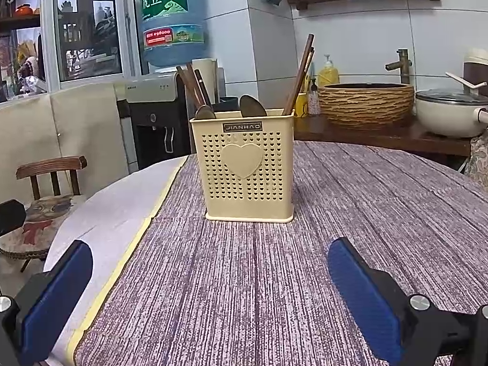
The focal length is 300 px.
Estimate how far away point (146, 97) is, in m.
1.13
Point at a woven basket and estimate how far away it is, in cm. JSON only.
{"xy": [366, 105], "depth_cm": 83.9}
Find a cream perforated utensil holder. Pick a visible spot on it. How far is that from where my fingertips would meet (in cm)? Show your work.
Where the fingertips would meet: at (211, 238), depth ≈ 12.9 cm
Cream perforated utensil holder: at (244, 155), depth ≈ 39.5 cm
Ahead = object depth - fingertip depth = 39.5 - 12.9 = 26.6 cm
Right of the fingertips ≈ 4.7 cm
Down from the fingertips ≈ -3.9 cm
Distance = √(ahead² + right² + down²) = √(26.6² + 4.7² + (-3.9)²) = 27.3 cm
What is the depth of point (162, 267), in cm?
33.7
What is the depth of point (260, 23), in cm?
110.9
